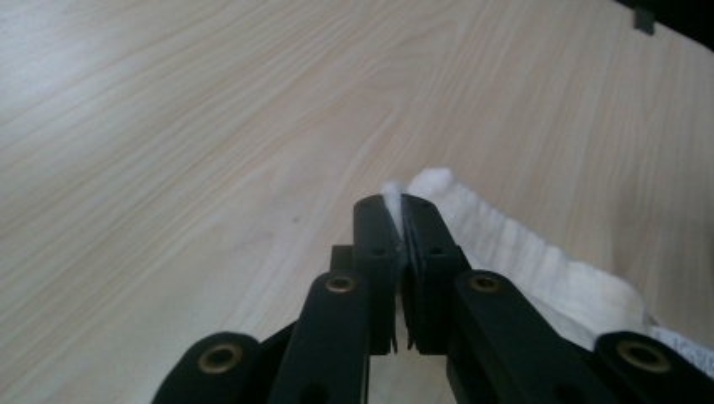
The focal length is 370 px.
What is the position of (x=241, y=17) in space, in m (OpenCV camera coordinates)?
(-0.076, -0.123, 0.242)

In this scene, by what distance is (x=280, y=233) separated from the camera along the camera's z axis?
0.556ft

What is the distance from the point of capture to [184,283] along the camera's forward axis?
0.489ft

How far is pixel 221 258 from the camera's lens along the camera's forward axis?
6.20 inches

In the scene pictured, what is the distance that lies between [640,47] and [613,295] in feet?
1.014

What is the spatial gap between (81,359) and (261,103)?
0.144 metres

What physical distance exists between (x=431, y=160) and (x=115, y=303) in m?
0.168

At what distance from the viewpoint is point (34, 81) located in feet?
0.599

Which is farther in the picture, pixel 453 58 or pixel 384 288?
pixel 453 58

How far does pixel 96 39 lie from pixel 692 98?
45.7 centimetres

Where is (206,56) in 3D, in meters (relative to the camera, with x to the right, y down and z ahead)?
(-0.089, -0.087, 0.217)

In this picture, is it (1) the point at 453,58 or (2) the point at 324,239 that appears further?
(1) the point at 453,58

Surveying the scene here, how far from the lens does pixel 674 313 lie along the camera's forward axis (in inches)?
7.64

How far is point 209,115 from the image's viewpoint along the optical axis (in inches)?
7.69

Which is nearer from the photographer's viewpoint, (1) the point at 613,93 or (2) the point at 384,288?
(2) the point at 384,288

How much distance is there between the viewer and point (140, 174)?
0.170 m

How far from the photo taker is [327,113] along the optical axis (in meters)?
0.214

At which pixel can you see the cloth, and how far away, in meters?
(507,244), 0.178 meters
